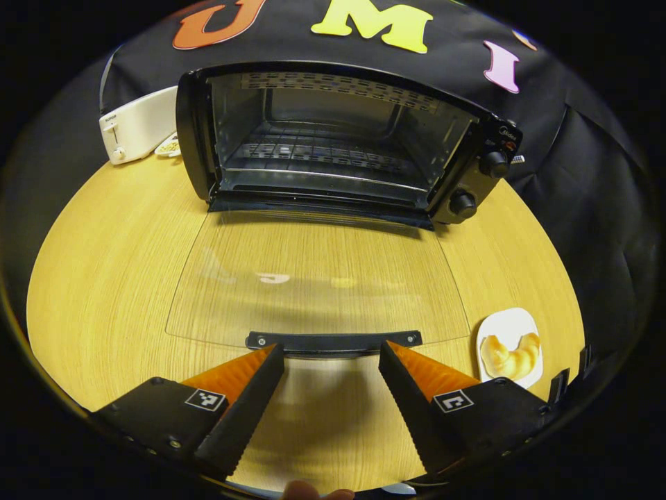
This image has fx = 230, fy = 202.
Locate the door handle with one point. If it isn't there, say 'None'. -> (332,341)
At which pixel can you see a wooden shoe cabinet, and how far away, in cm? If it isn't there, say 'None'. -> None
